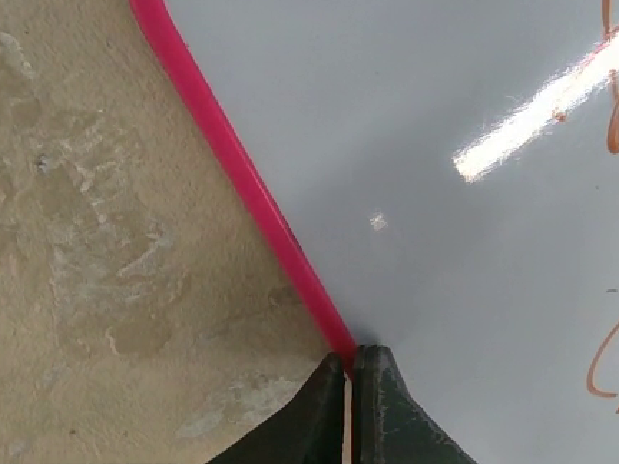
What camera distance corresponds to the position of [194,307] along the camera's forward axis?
0.465ft

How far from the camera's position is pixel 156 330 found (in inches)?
5.65

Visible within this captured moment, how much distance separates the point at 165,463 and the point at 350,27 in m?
0.11

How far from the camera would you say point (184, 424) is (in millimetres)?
155

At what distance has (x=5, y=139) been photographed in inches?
4.91

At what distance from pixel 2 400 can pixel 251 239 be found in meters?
0.07

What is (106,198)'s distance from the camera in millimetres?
130

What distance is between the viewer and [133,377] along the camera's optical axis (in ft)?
0.49

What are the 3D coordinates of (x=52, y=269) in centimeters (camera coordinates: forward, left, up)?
(13.6, 5.3, -0.8)

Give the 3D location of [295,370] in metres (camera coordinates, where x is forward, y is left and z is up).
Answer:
(0.150, 0.003, -0.034)

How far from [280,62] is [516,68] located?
48 millimetres

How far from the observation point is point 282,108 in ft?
0.41

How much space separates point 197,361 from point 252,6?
0.261 ft

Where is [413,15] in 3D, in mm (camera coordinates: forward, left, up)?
(118, -20, 42)

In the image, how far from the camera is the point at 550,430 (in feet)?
0.54

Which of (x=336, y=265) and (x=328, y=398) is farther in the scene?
(x=336, y=265)

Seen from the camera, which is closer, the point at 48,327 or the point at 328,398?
the point at 328,398

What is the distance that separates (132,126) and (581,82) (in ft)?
0.30

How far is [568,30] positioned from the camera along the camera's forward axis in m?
0.12

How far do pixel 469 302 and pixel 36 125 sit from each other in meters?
0.10
